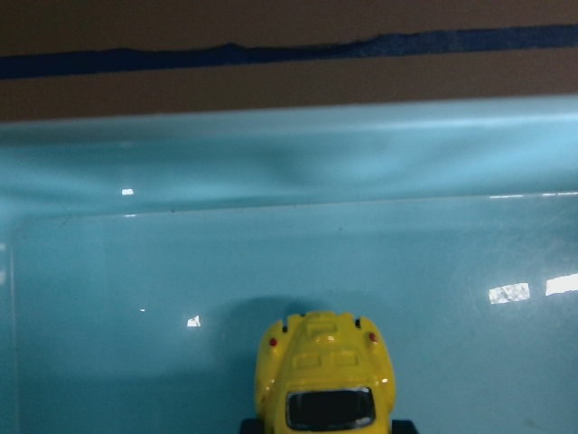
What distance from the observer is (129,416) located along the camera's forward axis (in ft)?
0.56

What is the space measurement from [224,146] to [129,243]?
0.07 meters

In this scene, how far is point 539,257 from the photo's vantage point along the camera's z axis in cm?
17.3

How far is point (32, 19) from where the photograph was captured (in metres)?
0.18

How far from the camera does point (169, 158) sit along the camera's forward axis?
13.9 centimetres

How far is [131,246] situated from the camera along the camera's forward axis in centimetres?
17.3

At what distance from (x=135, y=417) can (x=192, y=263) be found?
0.07 m

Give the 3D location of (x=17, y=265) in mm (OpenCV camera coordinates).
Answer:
(-113, 21, 172)

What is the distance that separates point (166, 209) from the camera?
172 mm

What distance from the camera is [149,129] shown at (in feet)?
0.46

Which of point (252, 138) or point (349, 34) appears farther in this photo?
point (349, 34)

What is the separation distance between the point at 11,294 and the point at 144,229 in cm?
6.1

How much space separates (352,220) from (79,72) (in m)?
0.13

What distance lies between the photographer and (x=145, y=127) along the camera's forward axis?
0.458 ft

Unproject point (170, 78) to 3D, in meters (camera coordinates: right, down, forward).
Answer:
(-0.051, -0.058, 0.177)

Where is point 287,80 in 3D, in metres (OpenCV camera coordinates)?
(-0.001, -0.057, 0.177)

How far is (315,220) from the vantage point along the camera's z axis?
174mm

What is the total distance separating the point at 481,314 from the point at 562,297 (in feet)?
0.11

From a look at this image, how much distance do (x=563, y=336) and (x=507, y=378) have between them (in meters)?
0.03

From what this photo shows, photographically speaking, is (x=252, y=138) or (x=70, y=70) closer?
(x=252, y=138)
